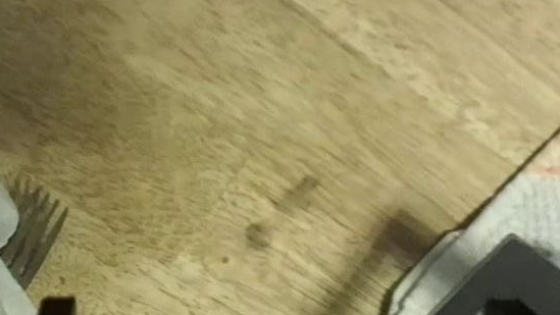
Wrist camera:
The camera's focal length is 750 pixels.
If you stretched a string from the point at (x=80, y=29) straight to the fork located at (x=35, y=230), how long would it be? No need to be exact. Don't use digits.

Nine centimetres.

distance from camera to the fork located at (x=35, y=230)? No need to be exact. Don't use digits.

Thirty-two centimetres.

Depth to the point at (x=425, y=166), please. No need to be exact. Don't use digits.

Thirty-five centimetres.

